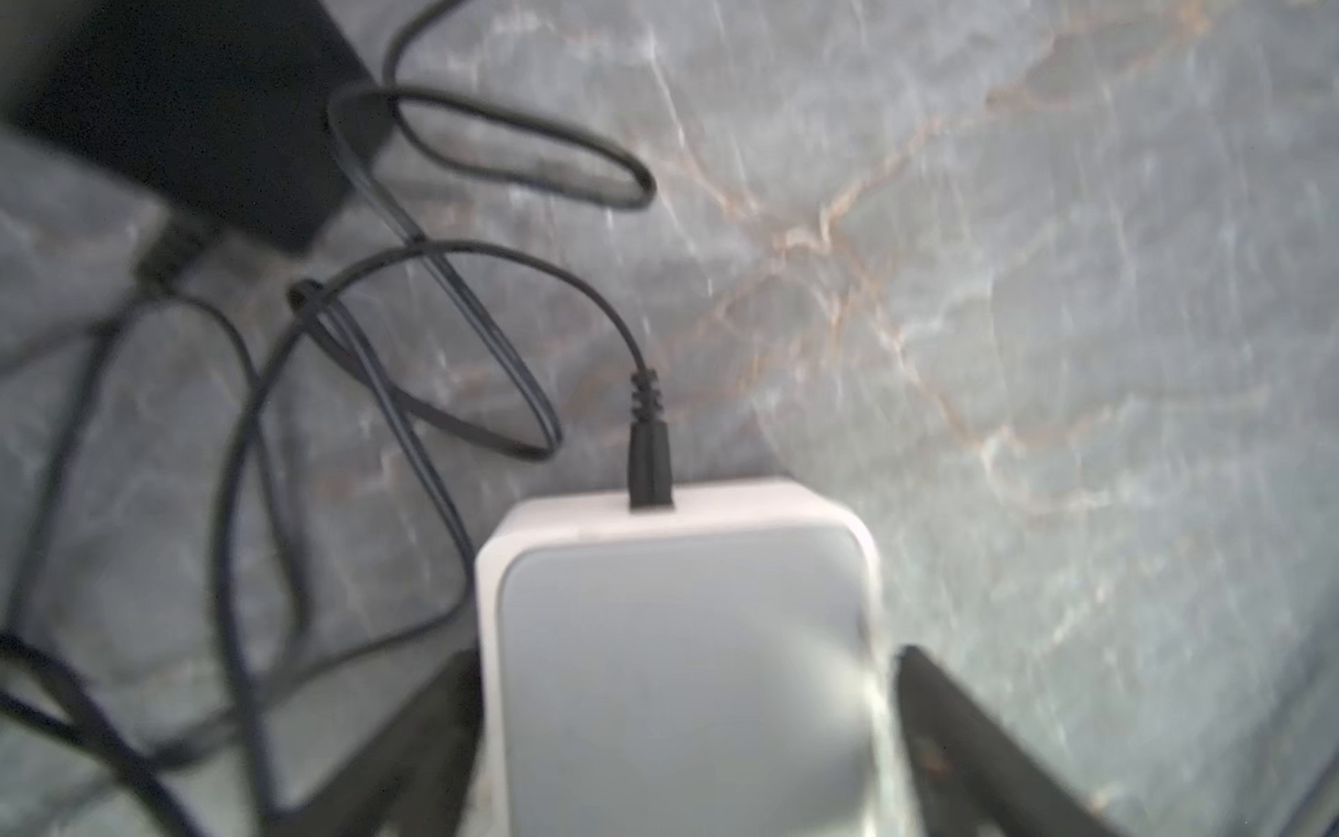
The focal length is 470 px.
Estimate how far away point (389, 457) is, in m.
0.095
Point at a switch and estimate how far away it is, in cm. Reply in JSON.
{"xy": [681, 653], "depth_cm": 8.1}
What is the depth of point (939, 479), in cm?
11.9
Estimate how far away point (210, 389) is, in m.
0.089
